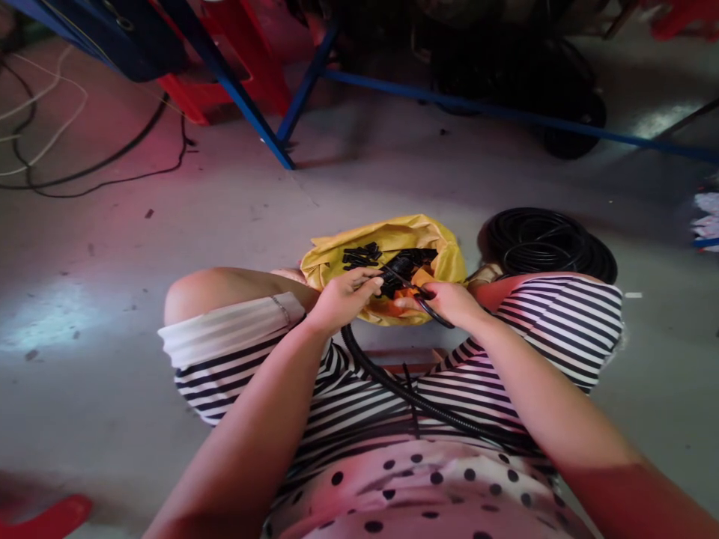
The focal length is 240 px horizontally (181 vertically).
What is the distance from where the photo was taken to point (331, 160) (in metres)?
0.916

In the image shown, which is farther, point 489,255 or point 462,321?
point 489,255

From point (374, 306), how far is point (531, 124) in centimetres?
109.2

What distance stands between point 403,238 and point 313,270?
0.287 meters

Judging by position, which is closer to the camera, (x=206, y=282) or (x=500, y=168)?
(x=206, y=282)

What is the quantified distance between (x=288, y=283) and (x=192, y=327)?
0.527 feet

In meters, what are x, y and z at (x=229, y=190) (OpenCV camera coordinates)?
(-0.455, -0.375, 0.950)

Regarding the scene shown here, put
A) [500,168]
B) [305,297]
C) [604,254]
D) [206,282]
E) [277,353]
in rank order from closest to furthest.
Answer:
[277,353], [206,282], [305,297], [604,254], [500,168]

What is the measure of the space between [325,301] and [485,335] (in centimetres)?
21.9

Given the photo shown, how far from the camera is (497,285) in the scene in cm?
49.6

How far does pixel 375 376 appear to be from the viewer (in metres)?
0.318

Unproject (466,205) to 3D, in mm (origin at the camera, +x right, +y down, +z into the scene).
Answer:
(401, -319, 834)

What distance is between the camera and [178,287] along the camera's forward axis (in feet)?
1.137

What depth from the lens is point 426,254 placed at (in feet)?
2.551

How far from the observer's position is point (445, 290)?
340 millimetres

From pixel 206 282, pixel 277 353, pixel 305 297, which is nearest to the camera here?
pixel 277 353

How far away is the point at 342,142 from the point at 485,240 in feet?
2.374

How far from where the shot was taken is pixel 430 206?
842 mm

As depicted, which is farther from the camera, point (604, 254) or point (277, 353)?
point (604, 254)

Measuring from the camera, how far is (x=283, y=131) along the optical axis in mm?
807

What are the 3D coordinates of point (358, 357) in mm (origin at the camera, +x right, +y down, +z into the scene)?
(0, 159, 334)

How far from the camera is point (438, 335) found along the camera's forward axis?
785mm

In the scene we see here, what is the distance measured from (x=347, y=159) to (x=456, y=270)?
69.4 cm
